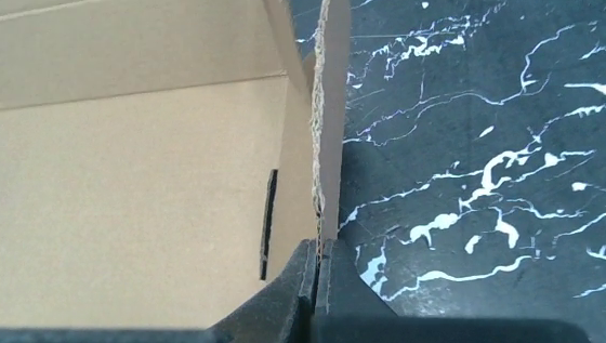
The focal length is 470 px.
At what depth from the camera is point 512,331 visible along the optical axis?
31 mm

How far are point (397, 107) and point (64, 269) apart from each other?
0.716 ft

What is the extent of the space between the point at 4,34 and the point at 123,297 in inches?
7.40

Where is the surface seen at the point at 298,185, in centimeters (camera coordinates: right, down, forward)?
(-0.2, 0.8, 26.0)

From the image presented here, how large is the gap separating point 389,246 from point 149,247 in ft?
0.442

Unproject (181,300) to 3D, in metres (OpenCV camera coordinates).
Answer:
(-0.065, 0.069, 0.255)

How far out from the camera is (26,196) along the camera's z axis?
0.309m

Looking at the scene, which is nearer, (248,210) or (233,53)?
(248,210)

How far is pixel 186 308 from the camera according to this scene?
253 mm

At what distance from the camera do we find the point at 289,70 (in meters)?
0.292

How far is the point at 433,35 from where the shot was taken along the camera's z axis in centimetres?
30.6

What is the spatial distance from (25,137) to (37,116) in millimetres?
17

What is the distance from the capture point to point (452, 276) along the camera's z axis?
0.802 ft

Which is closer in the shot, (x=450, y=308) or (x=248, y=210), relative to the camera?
(x=450, y=308)

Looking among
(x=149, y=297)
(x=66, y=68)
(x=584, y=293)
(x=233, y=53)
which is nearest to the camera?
(x=584, y=293)

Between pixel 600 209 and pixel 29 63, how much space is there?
1.188 feet

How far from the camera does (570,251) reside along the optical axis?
9.25 inches

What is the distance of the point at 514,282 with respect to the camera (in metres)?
0.236

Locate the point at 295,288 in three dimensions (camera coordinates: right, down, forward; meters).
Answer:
(-0.001, 0.025, 0.099)

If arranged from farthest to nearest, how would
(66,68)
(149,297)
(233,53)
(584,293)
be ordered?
(66,68)
(233,53)
(149,297)
(584,293)

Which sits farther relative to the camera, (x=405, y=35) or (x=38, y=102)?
(x=38, y=102)

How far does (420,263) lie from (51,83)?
26.9cm

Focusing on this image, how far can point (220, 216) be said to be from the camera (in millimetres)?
268
